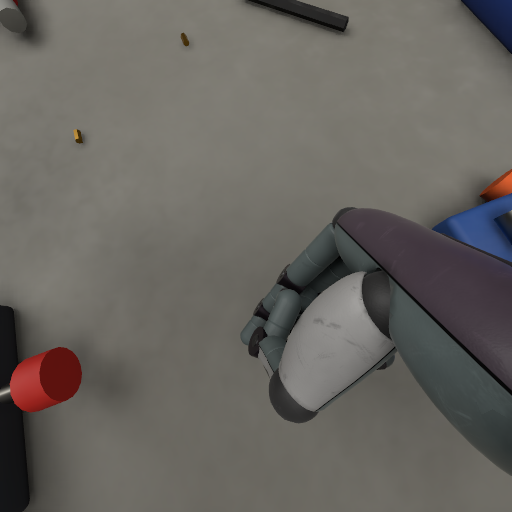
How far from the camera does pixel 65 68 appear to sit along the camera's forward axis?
0.418 meters

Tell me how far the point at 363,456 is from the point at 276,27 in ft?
1.958

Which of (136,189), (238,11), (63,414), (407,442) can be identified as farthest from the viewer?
(238,11)

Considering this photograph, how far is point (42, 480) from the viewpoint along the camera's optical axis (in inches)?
10.10

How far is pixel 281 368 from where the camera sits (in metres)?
0.099

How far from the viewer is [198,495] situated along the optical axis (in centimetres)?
24.5

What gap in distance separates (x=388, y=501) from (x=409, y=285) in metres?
0.288

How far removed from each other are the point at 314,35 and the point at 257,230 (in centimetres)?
34.3

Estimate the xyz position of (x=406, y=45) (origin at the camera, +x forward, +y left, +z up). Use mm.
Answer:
(386, -230, 321)

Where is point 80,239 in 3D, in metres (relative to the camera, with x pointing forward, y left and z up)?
(0.329, 0.228, 0.021)

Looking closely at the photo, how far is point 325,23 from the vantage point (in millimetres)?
398

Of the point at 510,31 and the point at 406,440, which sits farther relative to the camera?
the point at 510,31

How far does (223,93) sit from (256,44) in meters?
0.109

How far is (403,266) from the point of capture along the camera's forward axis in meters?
0.073

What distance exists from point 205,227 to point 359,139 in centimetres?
24.0

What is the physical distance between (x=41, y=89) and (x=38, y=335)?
389mm

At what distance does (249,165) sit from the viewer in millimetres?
344

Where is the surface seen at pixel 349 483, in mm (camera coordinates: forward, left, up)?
(240, -89, -216)

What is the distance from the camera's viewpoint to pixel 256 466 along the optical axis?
0.248 m

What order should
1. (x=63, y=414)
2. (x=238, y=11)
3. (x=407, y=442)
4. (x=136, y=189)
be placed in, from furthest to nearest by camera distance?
1. (x=238, y=11)
2. (x=136, y=189)
3. (x=63, y=414)
4. (x=407, y=442)

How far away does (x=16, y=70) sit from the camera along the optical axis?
1.390ft

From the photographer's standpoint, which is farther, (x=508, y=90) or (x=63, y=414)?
(x=508, y=90)
